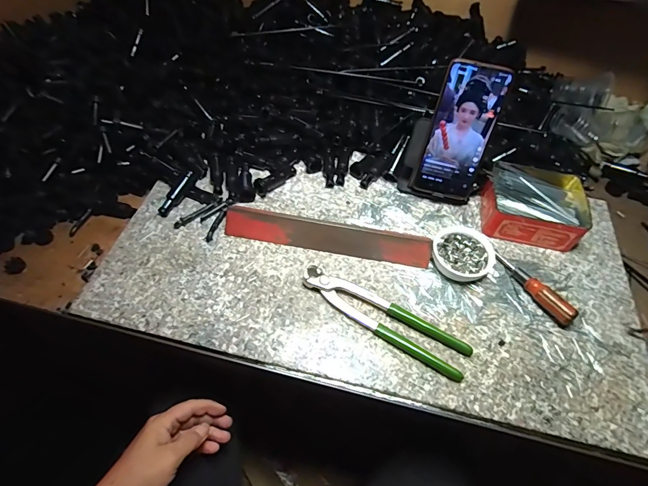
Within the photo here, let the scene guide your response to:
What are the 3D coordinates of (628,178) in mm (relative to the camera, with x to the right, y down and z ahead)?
(515, -109, 642)

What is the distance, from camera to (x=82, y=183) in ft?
1.80

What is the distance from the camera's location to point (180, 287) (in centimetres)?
44.8

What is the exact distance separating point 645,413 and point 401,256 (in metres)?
0.29

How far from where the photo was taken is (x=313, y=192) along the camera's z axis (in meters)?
0.55

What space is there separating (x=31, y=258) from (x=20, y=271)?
2.1cm

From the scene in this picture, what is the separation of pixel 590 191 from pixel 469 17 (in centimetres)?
35.1

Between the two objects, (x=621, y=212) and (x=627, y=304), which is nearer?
(x=627, y=304)

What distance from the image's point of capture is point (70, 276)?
481 millimetres

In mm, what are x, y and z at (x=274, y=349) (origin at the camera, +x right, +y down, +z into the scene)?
(-53, 114, 409)

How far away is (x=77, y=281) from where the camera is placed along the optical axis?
1.573 feet

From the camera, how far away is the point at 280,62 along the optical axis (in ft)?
2.11

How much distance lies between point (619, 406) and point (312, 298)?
34.0 cm

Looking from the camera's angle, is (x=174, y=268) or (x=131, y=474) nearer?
(x=131, y=474)

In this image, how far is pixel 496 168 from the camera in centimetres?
53.2

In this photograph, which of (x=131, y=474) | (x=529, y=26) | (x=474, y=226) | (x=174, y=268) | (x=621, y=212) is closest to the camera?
(x=131, y=474)

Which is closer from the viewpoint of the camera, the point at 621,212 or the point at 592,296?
the point at 592,296

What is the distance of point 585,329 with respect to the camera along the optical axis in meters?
0.44

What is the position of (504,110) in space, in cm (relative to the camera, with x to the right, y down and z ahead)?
(27.0, -19.8, 57.0)

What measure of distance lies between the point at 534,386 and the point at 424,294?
0.478 feet

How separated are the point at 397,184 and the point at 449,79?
156mm

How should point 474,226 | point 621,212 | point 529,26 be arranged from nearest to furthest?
point 474,226 < point 621,212 < point 529,26

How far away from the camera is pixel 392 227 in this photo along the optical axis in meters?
0.52
